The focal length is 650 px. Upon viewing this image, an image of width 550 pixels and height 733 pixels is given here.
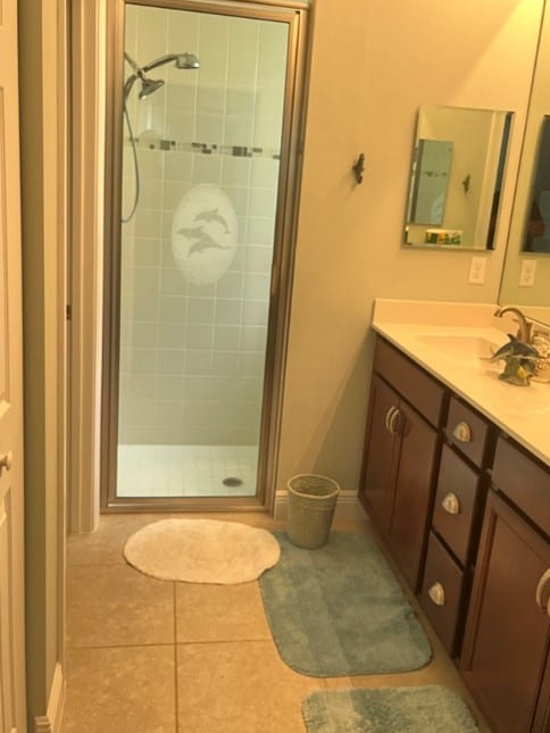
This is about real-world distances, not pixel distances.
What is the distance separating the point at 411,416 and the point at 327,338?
573 millimetres

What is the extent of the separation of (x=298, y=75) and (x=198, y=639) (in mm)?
2091

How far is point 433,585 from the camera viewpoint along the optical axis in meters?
2.07

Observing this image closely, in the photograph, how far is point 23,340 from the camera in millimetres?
1319

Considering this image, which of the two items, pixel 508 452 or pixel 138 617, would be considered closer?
pixel 508 452

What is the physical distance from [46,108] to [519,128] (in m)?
2.01

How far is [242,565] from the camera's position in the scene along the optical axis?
8.21 feet

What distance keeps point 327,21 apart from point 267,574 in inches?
82.1

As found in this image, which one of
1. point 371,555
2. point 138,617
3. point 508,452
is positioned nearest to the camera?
point 508,452

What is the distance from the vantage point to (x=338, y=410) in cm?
280

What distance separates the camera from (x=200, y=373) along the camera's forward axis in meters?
3.23

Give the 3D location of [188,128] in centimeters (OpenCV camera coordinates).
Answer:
(-39, -106, 284)

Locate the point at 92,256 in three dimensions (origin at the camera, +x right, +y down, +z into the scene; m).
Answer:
(-0.66, -0.40, 2.33)

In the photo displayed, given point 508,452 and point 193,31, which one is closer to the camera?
point 508,452

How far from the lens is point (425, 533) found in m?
2.14

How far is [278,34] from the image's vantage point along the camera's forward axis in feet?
8.44

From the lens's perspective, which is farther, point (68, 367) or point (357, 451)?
point (357, 451)

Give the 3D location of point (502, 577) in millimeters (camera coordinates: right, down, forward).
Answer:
(576, 533, 1654)

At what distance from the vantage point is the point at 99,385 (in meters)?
2.57

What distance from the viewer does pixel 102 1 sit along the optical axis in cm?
220

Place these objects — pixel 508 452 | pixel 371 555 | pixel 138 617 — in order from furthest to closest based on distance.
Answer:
pixel 371 555 → pixel 138 617 → pixel 508 452

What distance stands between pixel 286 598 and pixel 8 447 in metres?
1.38

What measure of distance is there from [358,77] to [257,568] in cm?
191
